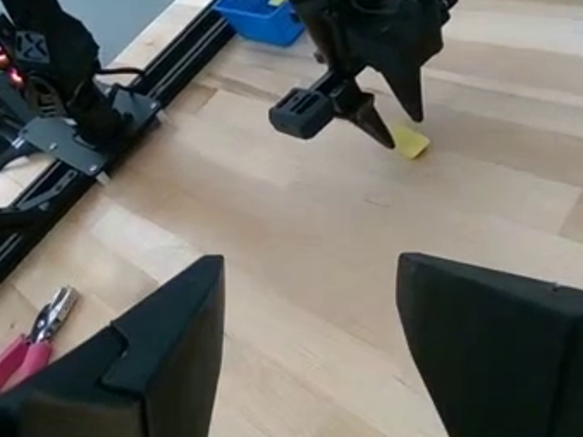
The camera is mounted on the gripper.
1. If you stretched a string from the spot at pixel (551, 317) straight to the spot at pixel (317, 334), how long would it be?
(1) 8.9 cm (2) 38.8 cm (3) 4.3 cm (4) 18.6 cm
2
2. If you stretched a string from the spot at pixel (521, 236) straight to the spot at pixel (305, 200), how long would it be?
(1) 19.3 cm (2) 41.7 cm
1
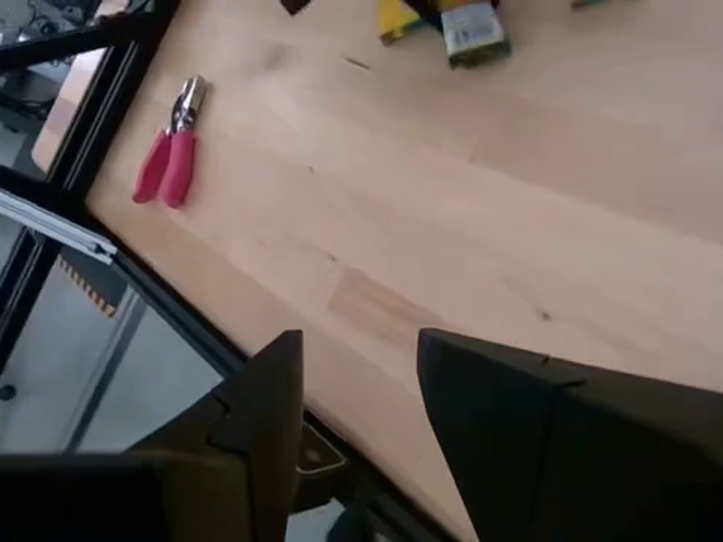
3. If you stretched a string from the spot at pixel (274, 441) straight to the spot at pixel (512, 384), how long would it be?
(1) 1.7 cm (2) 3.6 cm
2
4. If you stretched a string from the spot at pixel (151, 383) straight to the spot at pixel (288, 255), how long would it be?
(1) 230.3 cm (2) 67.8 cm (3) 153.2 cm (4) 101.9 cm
3
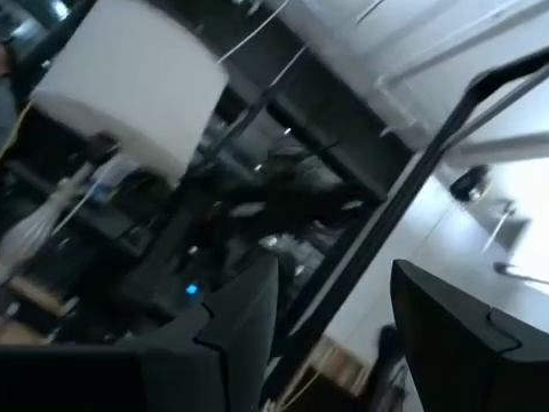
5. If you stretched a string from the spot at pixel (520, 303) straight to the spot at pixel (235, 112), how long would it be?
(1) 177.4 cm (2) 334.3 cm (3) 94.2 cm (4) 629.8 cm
2
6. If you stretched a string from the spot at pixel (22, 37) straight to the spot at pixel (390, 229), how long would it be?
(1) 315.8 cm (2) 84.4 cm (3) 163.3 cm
1
